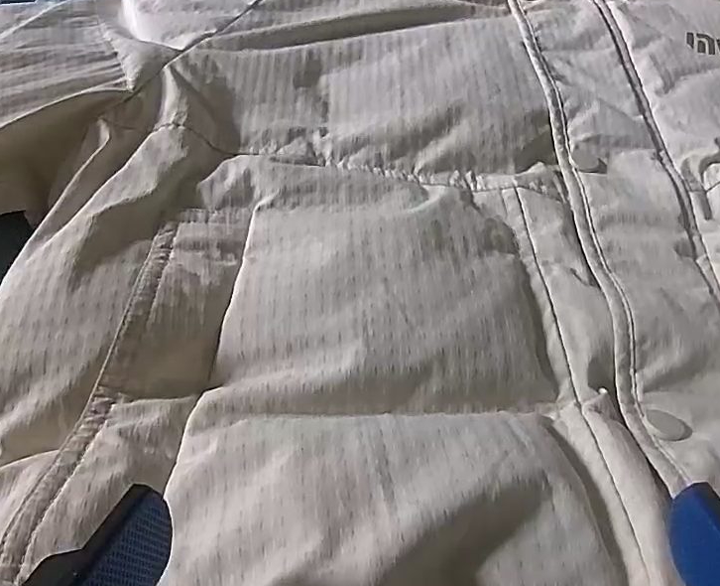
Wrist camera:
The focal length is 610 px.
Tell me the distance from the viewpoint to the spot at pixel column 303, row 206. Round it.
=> Estimated at 24 centimetres.
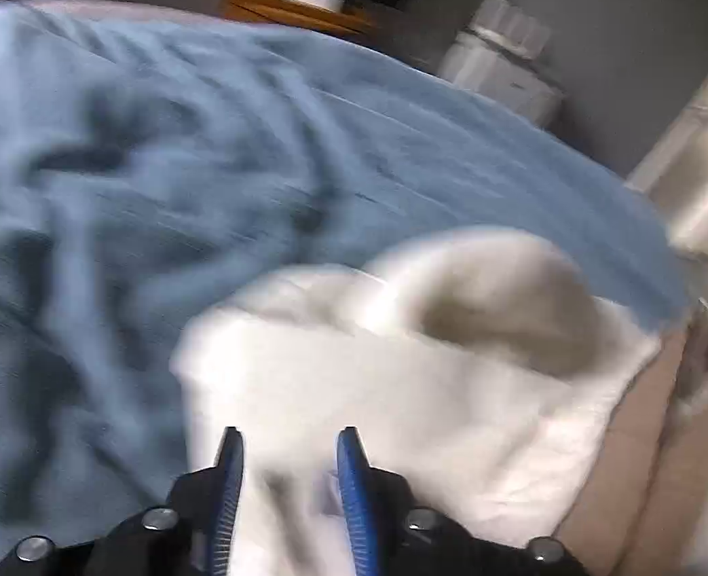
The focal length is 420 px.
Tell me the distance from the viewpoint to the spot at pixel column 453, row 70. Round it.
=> Estimated at 145 centimetres.
